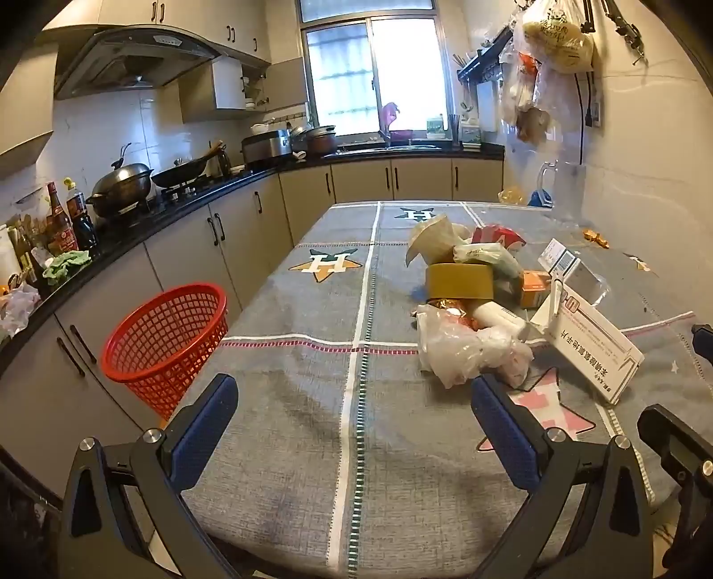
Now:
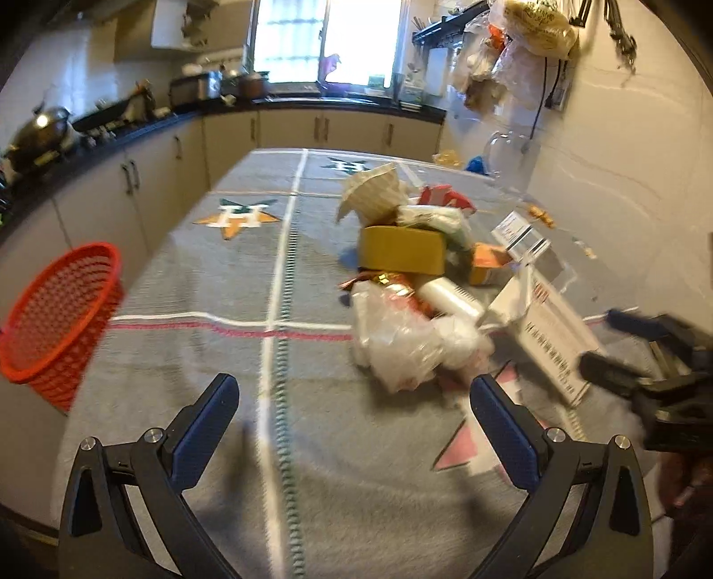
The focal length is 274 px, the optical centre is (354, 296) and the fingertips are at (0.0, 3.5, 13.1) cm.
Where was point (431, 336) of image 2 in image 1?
[474, 341]
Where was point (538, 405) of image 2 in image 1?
[576, 404]
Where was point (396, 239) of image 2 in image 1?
[450, 273]
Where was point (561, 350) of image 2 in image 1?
[594, 353]
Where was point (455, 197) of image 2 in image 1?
[504, 233]
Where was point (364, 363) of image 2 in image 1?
[427, 368]
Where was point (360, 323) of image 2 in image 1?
[421, 335]
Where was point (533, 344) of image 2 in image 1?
[568, 350]
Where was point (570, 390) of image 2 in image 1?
[606, 389]
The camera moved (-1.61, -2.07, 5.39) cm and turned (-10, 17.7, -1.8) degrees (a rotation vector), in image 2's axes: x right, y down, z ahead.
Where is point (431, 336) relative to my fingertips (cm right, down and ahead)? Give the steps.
In image 1: (474, 341)
Lens distortion: too large to triangulate
Estimated depth: about 13.6 cm
Right of the camera = (x - centre x) * depth / focal length = (431 - 354) * 13.6 / 274 = 3.8 cm
Down from the camera = (y - centre y) * depth / focal length = (336 - 296) * 13.6 / 274 = 2.0 cm
Offset = (right, down, depth) - fingertips = (3.8, 2.0, 13.6) - (0.0, 3.5, 13.1) = (3.8, -1.5, 0.5) cm
If I closed now, would that point be between the fingertips? maybe
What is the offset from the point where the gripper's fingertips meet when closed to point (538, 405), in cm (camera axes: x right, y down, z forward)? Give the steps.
In image 1: (576, 404)
Lens distortion: too large to triangulate
Estimated depth: about 15.4 cm
Right of the camera: about 13.3 cm
Down from the camera: about 8.0 cm
Offset = (right, down, depth) - fingertips = (13.3, 8.0, 15.4) - (0.0, 3.5, 13.1) = (13.3, 4.5, 2.3) cm
If I closed now, would that point be between the fingertips? no
